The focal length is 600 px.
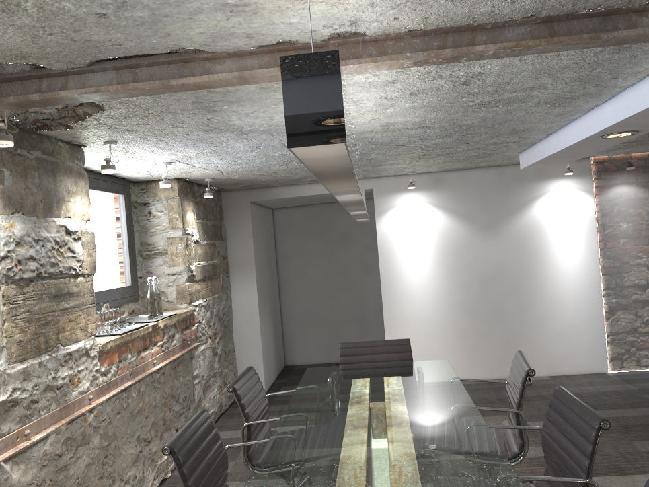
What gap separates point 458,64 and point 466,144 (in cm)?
213

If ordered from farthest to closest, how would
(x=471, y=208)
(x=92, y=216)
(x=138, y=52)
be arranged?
(x=471, y=208), (x=92, y=216), (x=138, y=52)

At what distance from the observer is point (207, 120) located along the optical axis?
288cm

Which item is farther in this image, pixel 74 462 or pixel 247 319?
pixel 247 319

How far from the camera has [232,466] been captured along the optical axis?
165 inches

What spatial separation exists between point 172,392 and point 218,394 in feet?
3.80

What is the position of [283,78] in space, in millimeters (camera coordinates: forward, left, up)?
(723, 50, 200)

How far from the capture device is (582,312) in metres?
5.96

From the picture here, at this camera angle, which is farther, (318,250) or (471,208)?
(318,250)

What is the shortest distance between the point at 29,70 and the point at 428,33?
1.31 meters

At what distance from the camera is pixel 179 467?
2127mm

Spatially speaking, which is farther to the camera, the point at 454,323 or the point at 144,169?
the point at 454,323

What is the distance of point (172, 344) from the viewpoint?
438 centimetres

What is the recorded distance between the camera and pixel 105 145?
10.5 ft

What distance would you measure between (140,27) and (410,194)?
15.3 feet

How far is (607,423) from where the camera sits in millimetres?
2026

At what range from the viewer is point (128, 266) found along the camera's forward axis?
4653mm

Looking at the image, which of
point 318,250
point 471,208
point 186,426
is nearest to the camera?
point 186,426

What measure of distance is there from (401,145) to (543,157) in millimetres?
1131

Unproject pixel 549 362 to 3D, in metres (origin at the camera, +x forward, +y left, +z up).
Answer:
(5.99, -2.26, -1.20)

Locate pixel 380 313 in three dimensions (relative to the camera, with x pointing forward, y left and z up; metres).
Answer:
(7.49, -0.70, -0.87)

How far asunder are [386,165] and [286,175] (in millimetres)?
907

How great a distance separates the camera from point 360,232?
7505 mm
